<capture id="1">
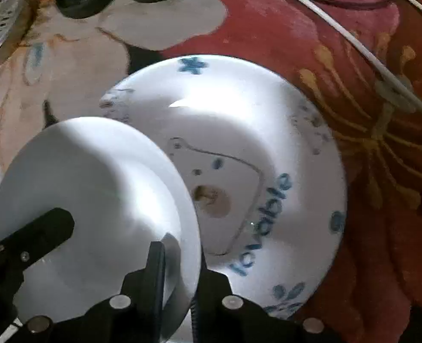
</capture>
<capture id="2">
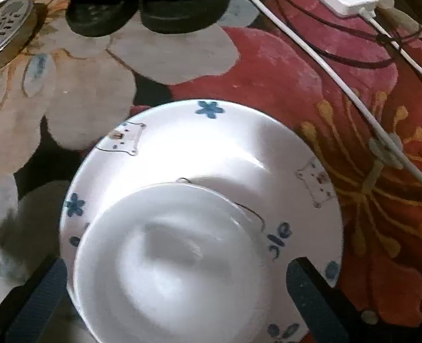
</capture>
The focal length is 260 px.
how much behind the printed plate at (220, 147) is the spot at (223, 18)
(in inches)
Approx. 3.0in

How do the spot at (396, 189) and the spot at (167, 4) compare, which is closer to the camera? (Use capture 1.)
The spot at (396, 189)

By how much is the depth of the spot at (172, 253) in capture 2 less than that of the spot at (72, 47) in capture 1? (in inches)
3.9in

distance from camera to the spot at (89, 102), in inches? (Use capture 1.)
Approx. 9.4in

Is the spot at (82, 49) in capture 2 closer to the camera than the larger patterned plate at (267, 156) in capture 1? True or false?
False

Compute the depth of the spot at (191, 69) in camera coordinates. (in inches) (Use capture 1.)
Approx. 6.6in

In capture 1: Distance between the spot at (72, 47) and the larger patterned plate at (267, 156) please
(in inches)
Approx. 10.1in

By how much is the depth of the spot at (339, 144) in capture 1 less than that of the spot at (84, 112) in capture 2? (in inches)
2.0in

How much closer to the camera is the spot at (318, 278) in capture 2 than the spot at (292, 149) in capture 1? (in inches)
2.8in

